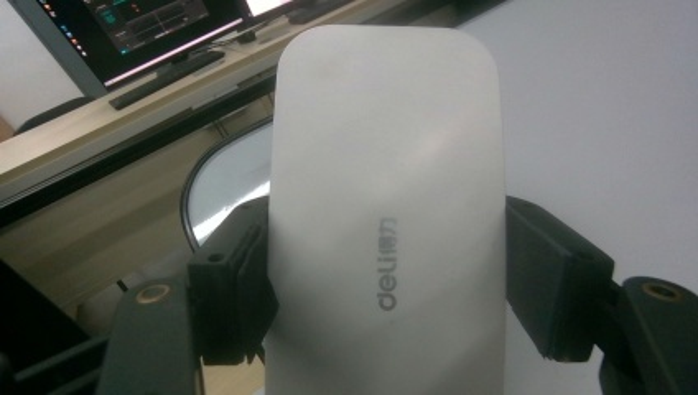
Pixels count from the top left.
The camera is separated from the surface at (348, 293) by 0.088 m.
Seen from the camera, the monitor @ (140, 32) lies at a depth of 1.414 m.
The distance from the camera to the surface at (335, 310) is 0.088 m.
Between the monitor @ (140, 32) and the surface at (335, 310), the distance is 1.710 m.
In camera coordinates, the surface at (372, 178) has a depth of 0.092 m.
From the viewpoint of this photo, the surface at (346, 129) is 0.095 m away.
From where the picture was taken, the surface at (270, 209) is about 0.091 m away.
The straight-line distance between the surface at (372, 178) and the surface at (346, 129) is 0.015 m.
